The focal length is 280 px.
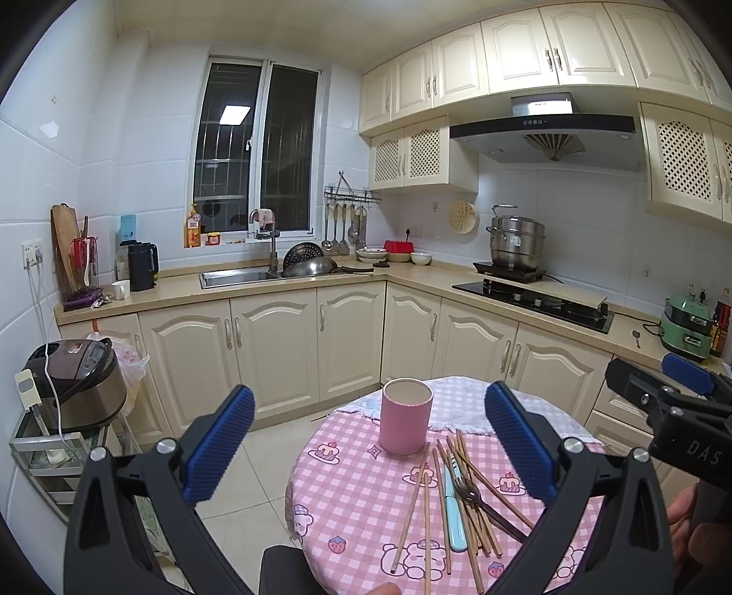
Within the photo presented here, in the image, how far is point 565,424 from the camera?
0.45 metres

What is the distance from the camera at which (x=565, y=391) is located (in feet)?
2.69

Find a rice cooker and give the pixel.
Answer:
(78, 380)

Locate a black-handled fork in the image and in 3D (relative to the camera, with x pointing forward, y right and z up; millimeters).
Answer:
(485, 501), at (312, 170, -285)

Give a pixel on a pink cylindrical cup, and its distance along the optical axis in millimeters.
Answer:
[406, 415], 397 millimeters

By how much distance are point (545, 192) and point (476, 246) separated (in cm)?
58.6

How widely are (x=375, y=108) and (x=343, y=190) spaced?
0.66 m

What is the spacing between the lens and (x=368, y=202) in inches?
80.56

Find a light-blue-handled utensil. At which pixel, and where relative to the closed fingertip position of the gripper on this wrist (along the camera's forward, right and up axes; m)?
(455, 522), offset (0.150, 0.116, -0.253)

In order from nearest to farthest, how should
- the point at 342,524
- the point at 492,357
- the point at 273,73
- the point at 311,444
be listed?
the point at 342,524, the point at 311,444, the point at 492,357, the point at 273,73

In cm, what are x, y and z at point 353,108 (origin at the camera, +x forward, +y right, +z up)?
(174.6, -11.7, 149.1)

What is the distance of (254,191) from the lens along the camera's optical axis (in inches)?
63.88

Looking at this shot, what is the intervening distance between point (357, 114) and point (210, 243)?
1416mm

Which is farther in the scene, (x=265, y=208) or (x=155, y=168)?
(x=265, y=208)

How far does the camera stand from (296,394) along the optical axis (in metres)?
1.43

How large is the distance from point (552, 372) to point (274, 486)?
4.045 ft

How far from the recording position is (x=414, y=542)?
0.848 feet

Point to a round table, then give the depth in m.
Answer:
(357, 499), 0.329 m

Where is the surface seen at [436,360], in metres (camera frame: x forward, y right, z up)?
(1.361, 0.338, -0.271)

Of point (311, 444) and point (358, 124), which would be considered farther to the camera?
point (358, 124)

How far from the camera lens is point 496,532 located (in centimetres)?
25.5

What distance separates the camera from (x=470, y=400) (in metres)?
0.57
